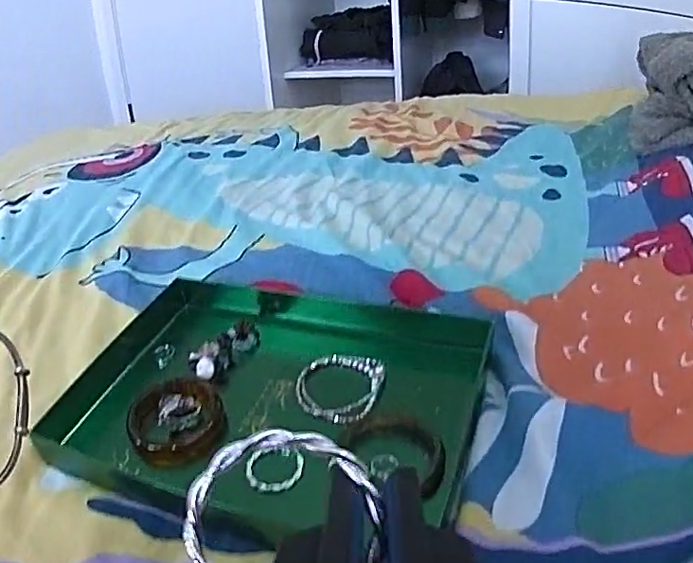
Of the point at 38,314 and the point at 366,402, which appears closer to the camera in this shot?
the point at 366,402

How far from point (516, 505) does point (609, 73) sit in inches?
53.10

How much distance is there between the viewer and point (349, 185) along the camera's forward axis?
2.493 feet

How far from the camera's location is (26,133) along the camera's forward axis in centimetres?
211.5

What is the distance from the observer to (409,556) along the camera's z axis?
0.284 ft

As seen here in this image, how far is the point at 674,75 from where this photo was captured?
648 millimetres

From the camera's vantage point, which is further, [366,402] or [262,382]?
[262,382]

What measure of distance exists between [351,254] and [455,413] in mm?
240

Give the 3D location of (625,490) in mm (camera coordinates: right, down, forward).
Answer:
(167, 123, 303)

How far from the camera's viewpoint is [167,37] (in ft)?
7.581

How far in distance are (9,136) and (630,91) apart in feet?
7.172

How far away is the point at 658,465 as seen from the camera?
306mm

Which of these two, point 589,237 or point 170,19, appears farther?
point 170,19

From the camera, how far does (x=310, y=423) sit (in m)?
0.412

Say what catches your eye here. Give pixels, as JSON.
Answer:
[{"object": "twisted silver rope-pattern bangle", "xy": [200, 494]}, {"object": "beaded silver bracelet", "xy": [340, 389]}, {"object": "amber resin bangle", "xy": [174, 418]}, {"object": "shallow rectangular green metal tray", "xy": [68, 439]}]

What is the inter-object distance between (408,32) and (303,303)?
52.37 inches

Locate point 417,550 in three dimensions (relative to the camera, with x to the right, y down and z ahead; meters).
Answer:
(0.011, 0.044, 0.088)

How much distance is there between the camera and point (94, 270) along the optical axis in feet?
2.079
